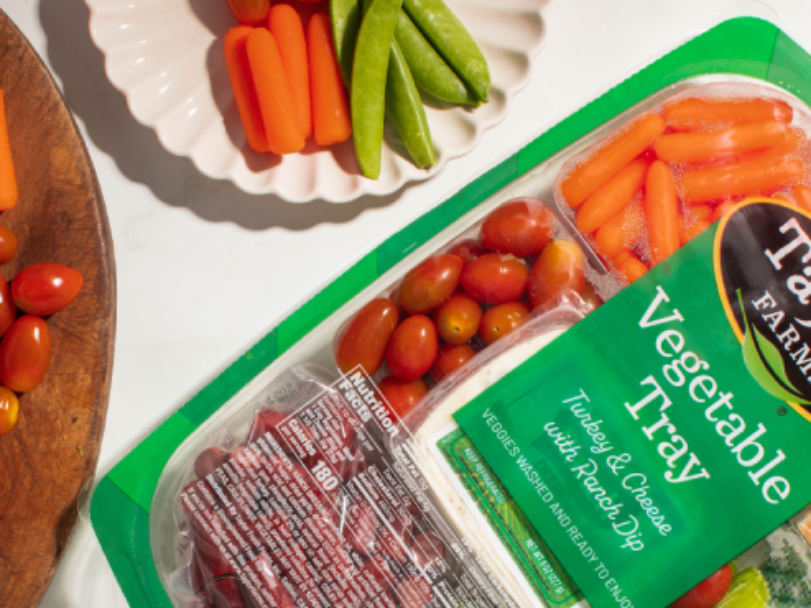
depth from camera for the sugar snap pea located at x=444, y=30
49.1 centimeters.

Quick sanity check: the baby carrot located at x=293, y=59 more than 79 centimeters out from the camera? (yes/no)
No.

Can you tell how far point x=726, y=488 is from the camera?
41.0 centimeters.

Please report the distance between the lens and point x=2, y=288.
47.7 centimeters.

